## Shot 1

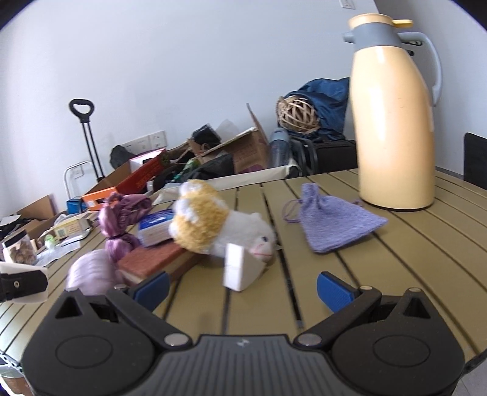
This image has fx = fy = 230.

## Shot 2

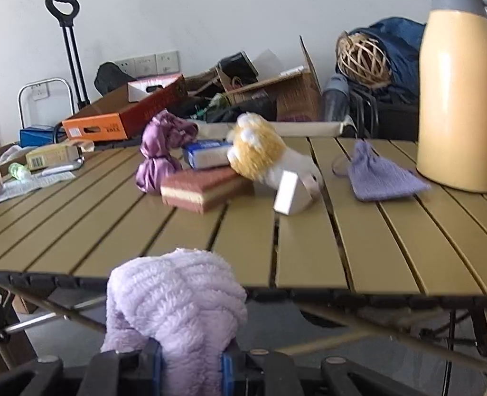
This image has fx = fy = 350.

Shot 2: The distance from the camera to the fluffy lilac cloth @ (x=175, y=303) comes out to 0.109 meters.
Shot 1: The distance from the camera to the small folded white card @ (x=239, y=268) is 0.206 meters.
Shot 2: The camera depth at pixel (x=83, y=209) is 0.442 meters.
